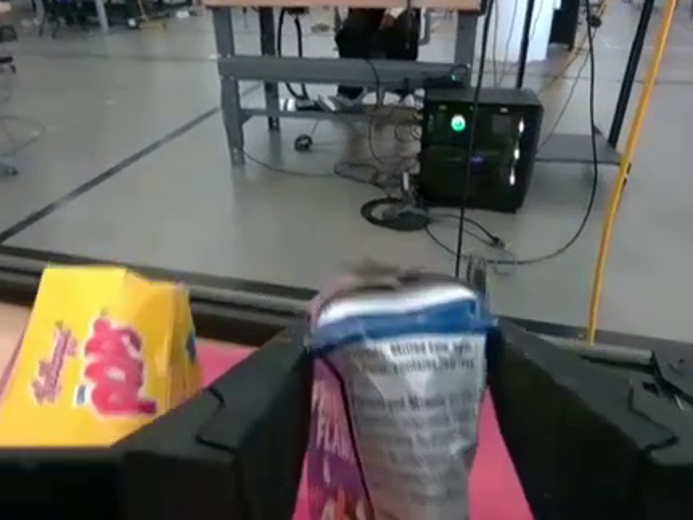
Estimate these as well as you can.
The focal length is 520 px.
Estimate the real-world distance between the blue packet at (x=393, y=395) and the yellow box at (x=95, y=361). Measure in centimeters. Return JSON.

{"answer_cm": 5.2}

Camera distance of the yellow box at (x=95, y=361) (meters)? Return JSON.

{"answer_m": 0.091}

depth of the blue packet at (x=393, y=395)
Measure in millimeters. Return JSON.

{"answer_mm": 92}

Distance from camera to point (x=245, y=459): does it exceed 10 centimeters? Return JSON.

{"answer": false}

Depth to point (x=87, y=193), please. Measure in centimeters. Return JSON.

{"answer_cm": 246.8}

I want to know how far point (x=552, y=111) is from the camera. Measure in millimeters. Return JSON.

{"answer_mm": 3106}

